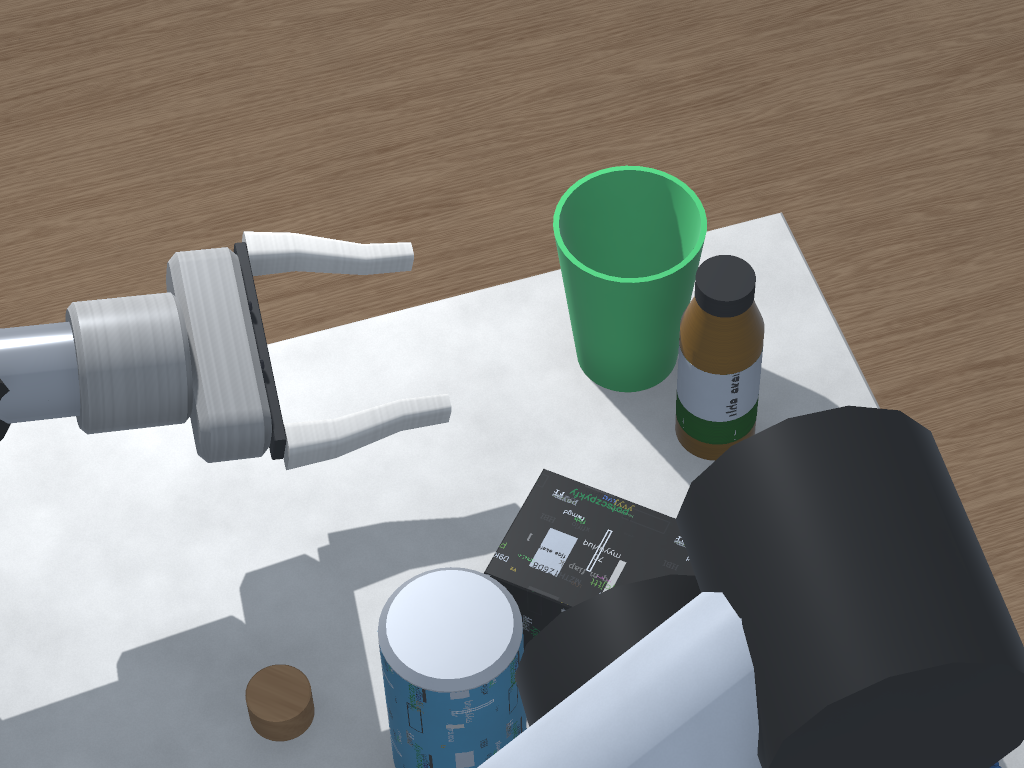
### Find the depth of pixel <712, 218>. Measure in m. Roughly is fine.
2.5 meters

### Which is farther away in this picture, the cup seen at <628, 243> or the can seen at <451, 669>?
The cup

### Distance of the bottle seen at <719, 359> from camera < 2 meters? Return a boolean.
True

